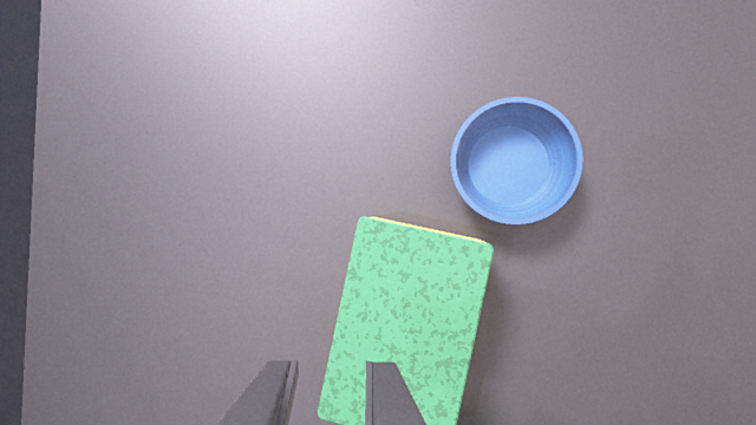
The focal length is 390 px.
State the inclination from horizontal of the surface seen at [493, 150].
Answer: 0°.
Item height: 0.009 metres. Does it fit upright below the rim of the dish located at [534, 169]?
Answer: Yes.
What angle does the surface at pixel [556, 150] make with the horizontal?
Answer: 56°.
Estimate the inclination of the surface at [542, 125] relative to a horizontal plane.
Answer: 59°.
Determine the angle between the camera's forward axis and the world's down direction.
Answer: 7°.
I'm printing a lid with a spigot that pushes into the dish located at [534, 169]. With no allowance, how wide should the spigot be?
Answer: 0.063 metres.
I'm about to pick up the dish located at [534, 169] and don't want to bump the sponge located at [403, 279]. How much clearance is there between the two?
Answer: 0.013 metres.
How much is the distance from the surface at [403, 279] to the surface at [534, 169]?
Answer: 0.102 metres.
